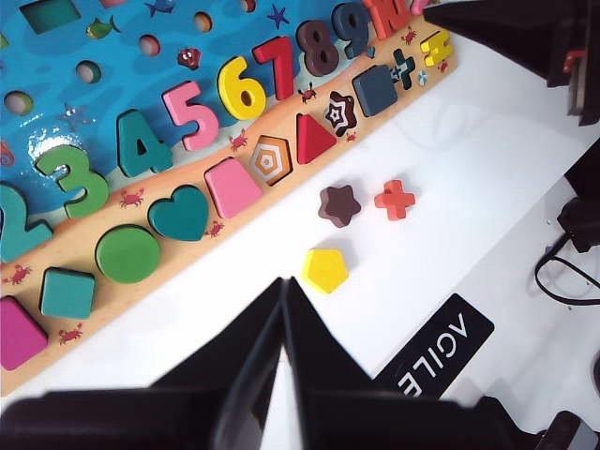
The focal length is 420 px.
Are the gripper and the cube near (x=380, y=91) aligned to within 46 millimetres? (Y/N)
N
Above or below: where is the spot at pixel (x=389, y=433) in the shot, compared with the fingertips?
below
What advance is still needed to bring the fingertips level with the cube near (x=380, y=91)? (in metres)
0.256 metres
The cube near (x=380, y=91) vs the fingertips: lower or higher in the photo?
higher
